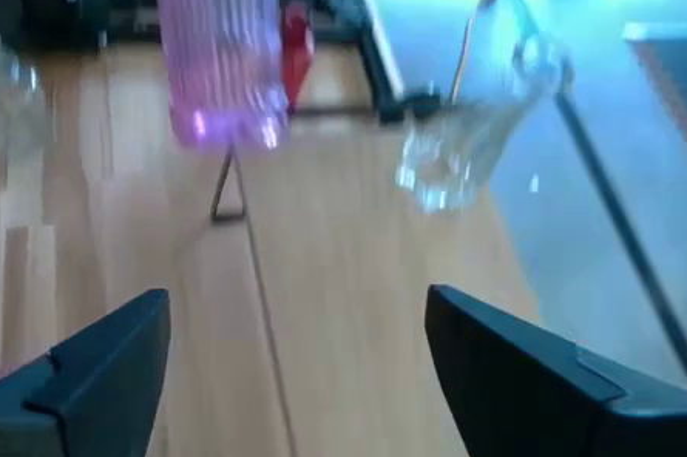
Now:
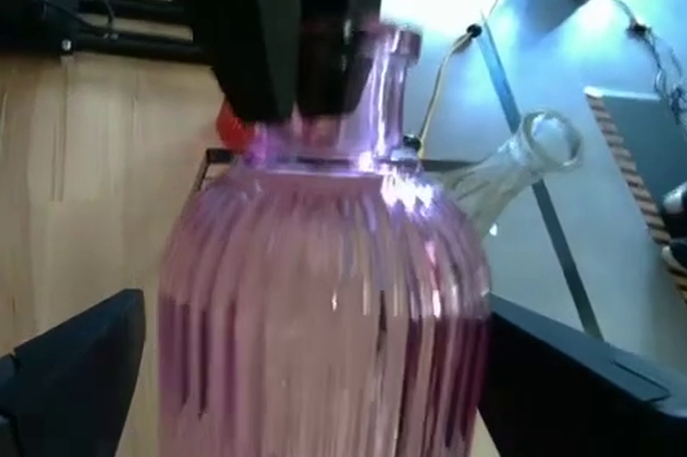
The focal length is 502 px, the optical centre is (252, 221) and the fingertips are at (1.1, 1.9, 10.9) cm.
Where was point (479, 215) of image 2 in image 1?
[485, 147]
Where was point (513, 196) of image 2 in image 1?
[517, 127]
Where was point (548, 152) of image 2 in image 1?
[538, 81]
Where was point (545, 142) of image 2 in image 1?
[536, 73]
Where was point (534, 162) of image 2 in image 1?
[528, 94]
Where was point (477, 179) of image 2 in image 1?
[483, 115]
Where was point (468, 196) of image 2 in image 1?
[476, 132]
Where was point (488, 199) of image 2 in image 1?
[492, 133]
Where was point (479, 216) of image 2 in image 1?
[485, 148]
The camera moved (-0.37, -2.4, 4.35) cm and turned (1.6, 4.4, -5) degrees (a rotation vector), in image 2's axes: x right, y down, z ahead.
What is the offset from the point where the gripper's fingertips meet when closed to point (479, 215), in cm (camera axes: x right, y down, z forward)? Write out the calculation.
Same point in image 1: (485, 147)
Lens distortion: small
With the camera's turn undone = (485, 147) rotated by (-1.6, -4.4, 5) degrees = (444, 182)
Disparity in x = 444 - 479 = -35 px
Pixels from centre = 444 - 252 = 192 px
Depth = (focal length * move right - pixels from centre * move ahead) / disparity = (502 * (-0.37) - 192 * 4.35) / (-35) = (-185.74 - 835.2) / (-35) = -1020.94 / (-35) = 29.2 cm
Right of the camera = (x - centre x) * depth / focal length = (479 - 252) * 29.2 / 502 = 13.2 cm
Down from the camera = (y - centre y) * depth / focal length = (215 - 221) * 29.2 / 502 = -0.3 cm
Offset = (right, down, depth) - fingertips = (13.2, -0.3, 29.2) - (1.1, 1.9, 10.9) = (12.1, -2.2, 18.3) cm
Would the fingertips close on that exact spot? no
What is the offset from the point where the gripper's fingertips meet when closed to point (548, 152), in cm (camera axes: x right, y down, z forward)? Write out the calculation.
Same point in image 1: (538, 81)
Lens distortion: small
With the camera's turn undone = (538, 81) rotated by (-1.6, -4.4, 5) degrees = (497, 124)
Disparity in x = 497 - 548 = -51 px
Pixels from centre = 497 - 252 = 245 px
Depth = (focal length * move right - pixels from centre * move ahead) / disparity = (502 * (-0.37) - 245 * 4.35) / (-51) = (-185.74 - 1065.75) / (-51) = -1251.49 / (-51) = 24.5 cm
Right of the camera ~ 14.6 cm
Down from the camera ~ -3.5 cm
Offset = (right, down, depth) - fingertips = (14.6, -3.5, 24.5) - (1.1, 1.9, 10.9) = (13.5, -5.4, 13.6) cm
Would the fingertips close on that exact spot? no
